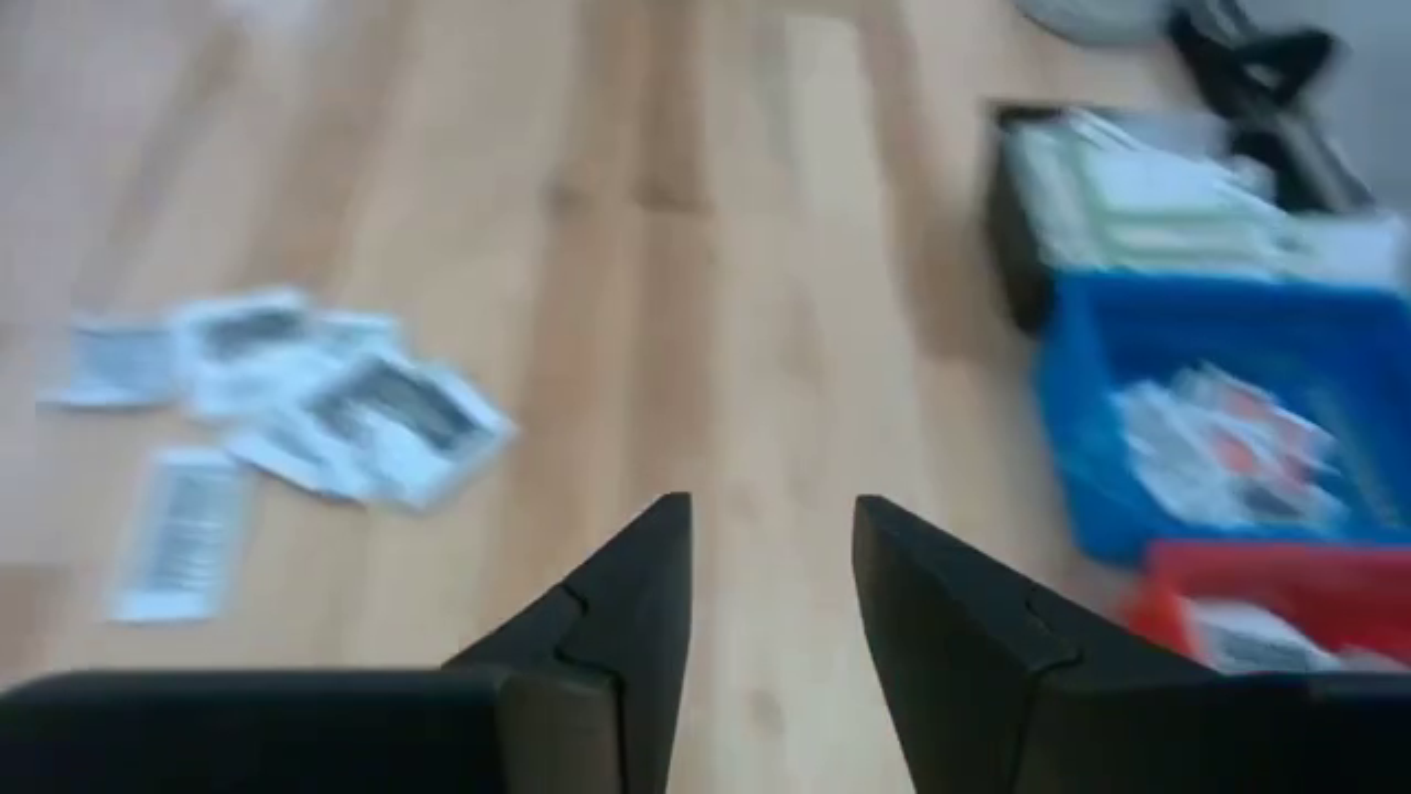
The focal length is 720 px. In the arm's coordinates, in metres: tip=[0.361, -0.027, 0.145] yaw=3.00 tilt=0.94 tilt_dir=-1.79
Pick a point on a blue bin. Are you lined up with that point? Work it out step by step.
Blue bin: pixel (1310, 340)
Going straight down, the gripper lands at: (691, 705)
Offset right in the image ≈ 0.269 m
Offset up in the image ≈ 0.149 m
Image right, in the arm's axes = (cos(yaw), sin(yaw)) = (cos(3.00), sin(3.00)) = (-0.990, 0.141)
Image up, in the arm's axes = (-sin(yaw), cos(yaw)) = (-0.141, -0.990)
Move = offset right × image right + offset up × image up = 0.269 × (-0.990, 0.141) + 0.149 × (-0.141, -0.990) = (-0.287, -0.110) m
Goal = tip + move = (0.361, -0.027) + (-0.287, -0.110) = (0.074, -0.137) m
Distance to move = √((-0.287)² + (-0.110)²) = 0.307 m
Lined up (within 0.02 m)? 0.307 ≥ 0.02, so no
